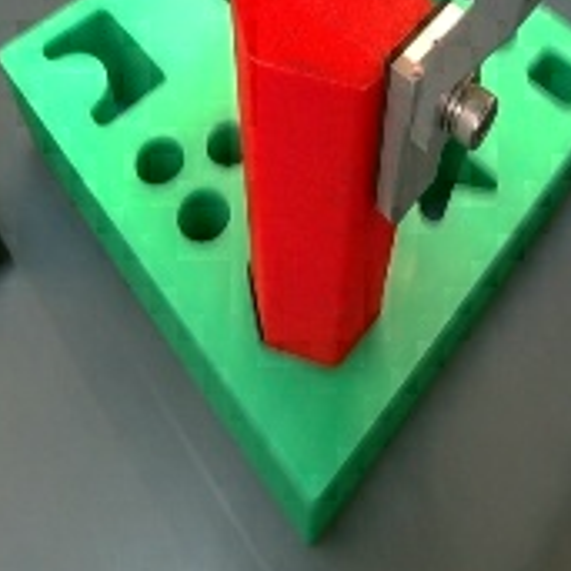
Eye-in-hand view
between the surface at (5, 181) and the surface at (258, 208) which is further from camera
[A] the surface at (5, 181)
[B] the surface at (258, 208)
A
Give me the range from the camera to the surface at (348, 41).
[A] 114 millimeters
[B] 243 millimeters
A
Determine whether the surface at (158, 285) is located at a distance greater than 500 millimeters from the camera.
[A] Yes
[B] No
B
